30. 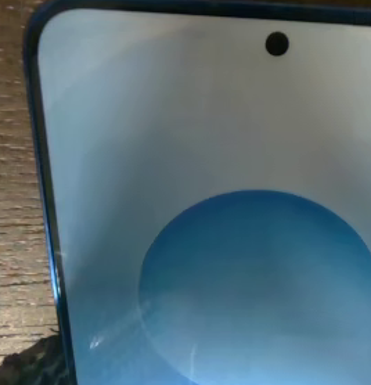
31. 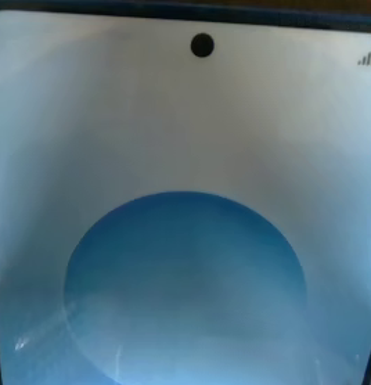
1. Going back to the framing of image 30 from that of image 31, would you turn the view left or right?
Left.
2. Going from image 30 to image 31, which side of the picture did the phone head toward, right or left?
Left.
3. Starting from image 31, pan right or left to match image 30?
Left.
